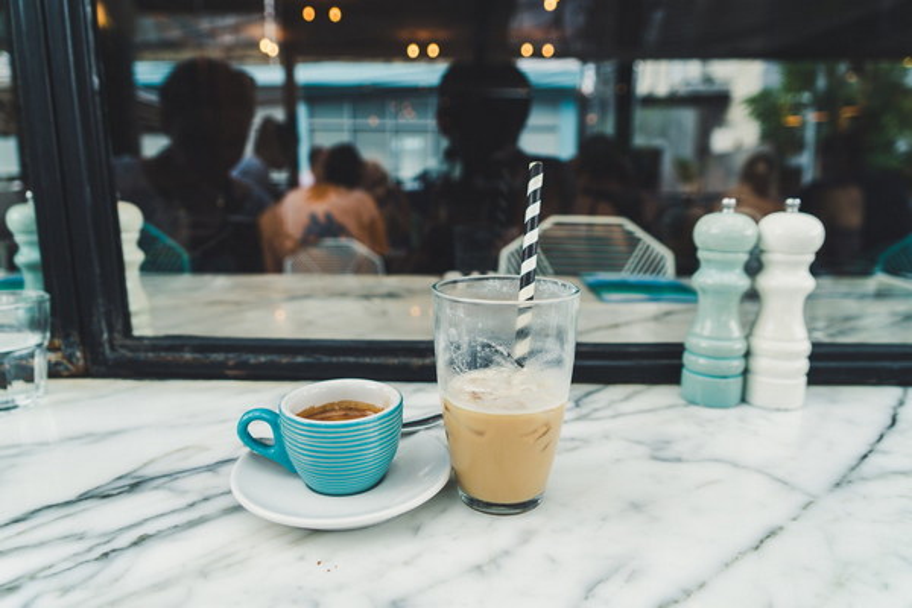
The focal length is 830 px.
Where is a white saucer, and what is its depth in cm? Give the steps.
Pixel: (342, 509)
Endpoints: (237, 500), (449, 478)
Apparent span = √((449 - 237)² + (500 - 478)²) = 213 px
Real span ≈ 11.5 cm
Distance = focal length · real span / apparent span = 830 · 11.5 / 213 = 44.8 cm
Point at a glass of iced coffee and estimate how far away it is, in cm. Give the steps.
Pixel: (503, 385)
Endpoints: (503, 278), (503, 513)
Apparent span = 513 - 278 = 235 px
Real span ≈ 12.9 cm
Distance = focal length · real span / apparent span = 830 · 12.9 / 235 = 45.6 cm
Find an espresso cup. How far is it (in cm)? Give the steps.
Pixel: (332, 438)
Endpoints: (240, 438), (400, 433)
Apparent span = √((400 - 240)² + (438 - 433)²) = 160 px
Real span ≈ 8.5 cm
Distance = focal length · real span / apparent span = 830 · 8.5 / 160 = 44.1 cm
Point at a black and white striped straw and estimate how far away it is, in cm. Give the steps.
Pixel: (528, 263)
Endpoints: (520, 365), (537, 161)
Apparent span = √((537 - 520)² + (365 - 161)²) = 205 px
Real span ≈ 11.4 cm
Distance = focal length · real span / apparent span = 830 · 11.4 / 205 = 46.2 cm
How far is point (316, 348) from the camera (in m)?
0.657
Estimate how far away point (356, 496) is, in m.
0.445
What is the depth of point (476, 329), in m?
0.452
